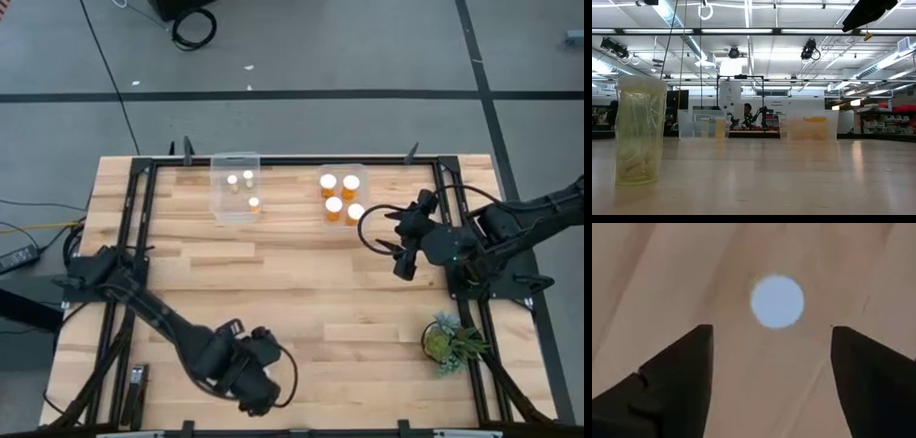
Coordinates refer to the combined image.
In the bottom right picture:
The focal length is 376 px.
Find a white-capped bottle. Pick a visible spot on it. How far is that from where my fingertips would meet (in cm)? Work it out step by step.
Where the fingertips would meet: at (777, 345), depth ~ 11.0 cm
White-capped bottle: at (777, 303), depth ~ 18.3 cm
Ahead = object depth - fingertip depth = 18.3 - 11.0 = 7.3 cm
Right of the fingertips ~ 0.7 cm
Down from the fingertips ~ -0.8 cm
Distance = sqrt(ahead**2 + right**2 + down**2) = sqrt(7.3**2 + 0.7**2 + (-0.8)**2) = 7.4 cm
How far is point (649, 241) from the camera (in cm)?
23.9
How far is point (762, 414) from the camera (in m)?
0.26
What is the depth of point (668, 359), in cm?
8.0
